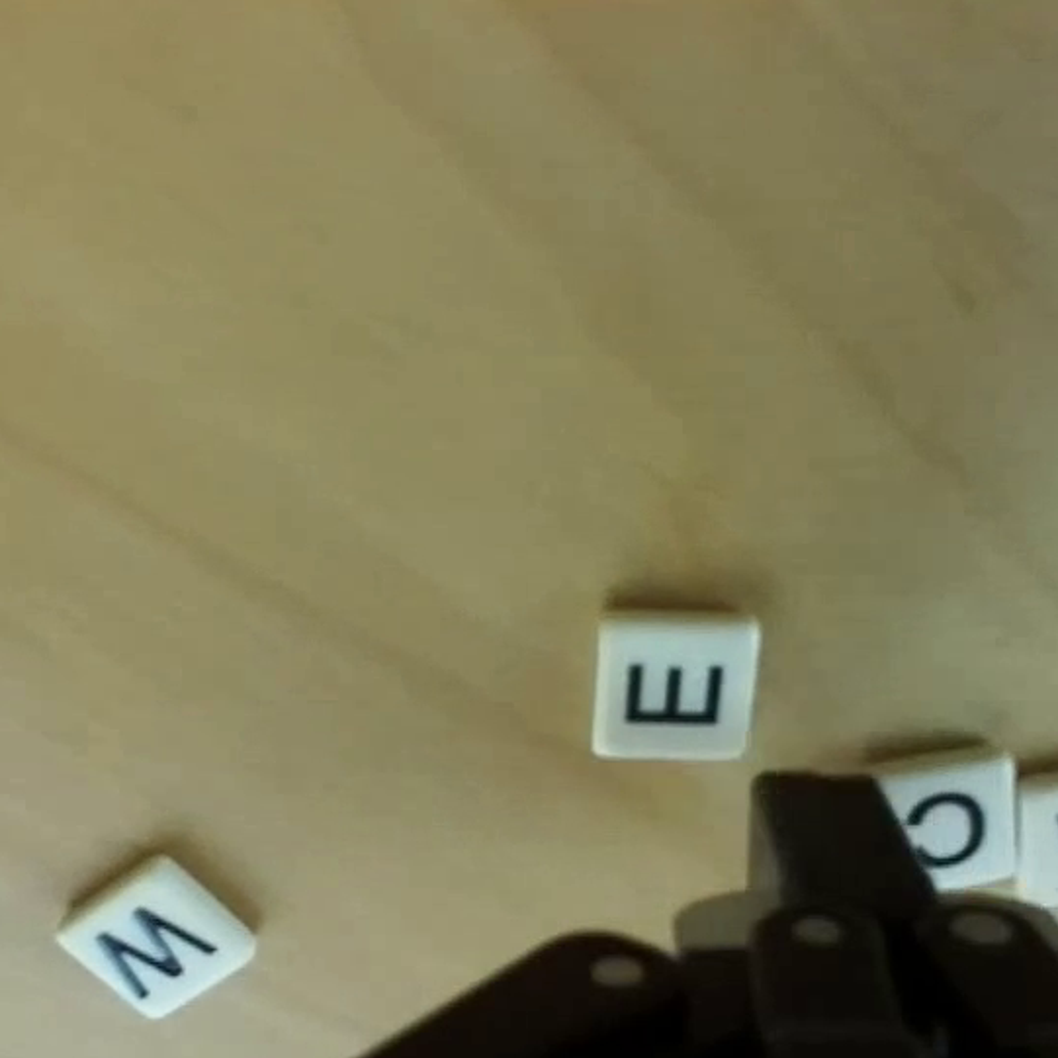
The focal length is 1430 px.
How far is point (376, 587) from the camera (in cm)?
16.5
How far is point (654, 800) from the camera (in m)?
0.18
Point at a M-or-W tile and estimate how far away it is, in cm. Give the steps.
Location: (159, 941)
Edges: (104, 889), (211, 989)
Apparent span = sqrt((211 - 104)^2 + (989 - 889)^2) = 146 px
Actual span ≈ 1.9 cm
Depth = focal length * actual span / apparent span = 1430 * 1.9 / 146 = 18.6 cm
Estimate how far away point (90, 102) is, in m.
0.14
